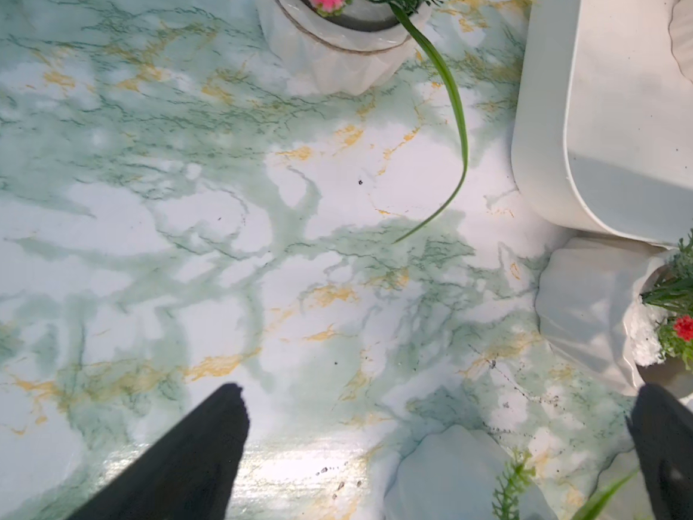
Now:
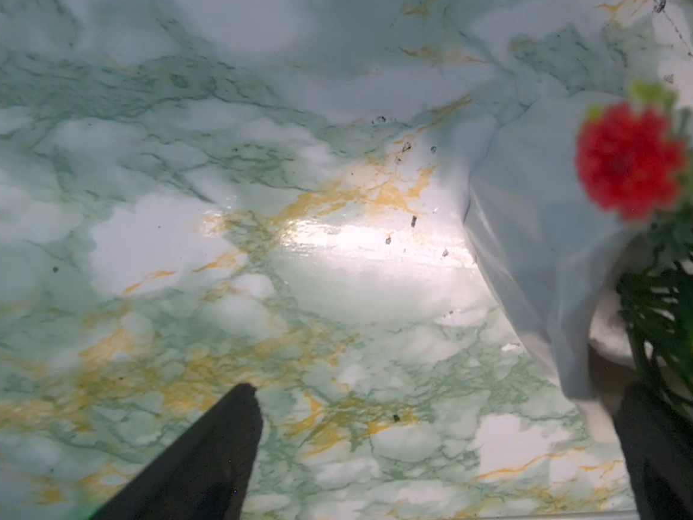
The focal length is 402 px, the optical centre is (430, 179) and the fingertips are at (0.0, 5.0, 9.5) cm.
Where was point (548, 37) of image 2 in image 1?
[428, 396]
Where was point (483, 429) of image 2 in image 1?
out of view
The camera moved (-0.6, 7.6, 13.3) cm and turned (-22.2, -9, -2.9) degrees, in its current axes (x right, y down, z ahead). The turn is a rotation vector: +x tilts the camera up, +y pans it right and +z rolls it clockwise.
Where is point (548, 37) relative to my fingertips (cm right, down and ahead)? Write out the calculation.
Same point in image 1: (428, 396)
Lens distortion: small, but non-square pixels can throw off triangulation
Depth by eye ≈ 15.3 cm
Right of the camera ≈ 4.5 cm
Down from the camera ≈ -5.0 cm
From the fingertips = (right, down, depth) - fingertips = (4.5, -5.0, 15.3) - (0.0, 5.0, 9.5) = (4.5, -10.0, 5.8) cm
Between the fingers? no
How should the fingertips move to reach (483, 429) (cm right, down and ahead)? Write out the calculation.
Same point in image 1: out of view, so can't triangulate
Depth by eye ≈ 20.1 cm
Right of the camera ≈ 2.6 cm
Down from the camera ≈ 11.7 cm
From the fingertips = (right, down, depth) - fingertips = (2.6, 11.7, 20.1) - (0.0, 5.0, 9.5) = (2.6, 6.7, 10.6) cm
Between the fingers? no
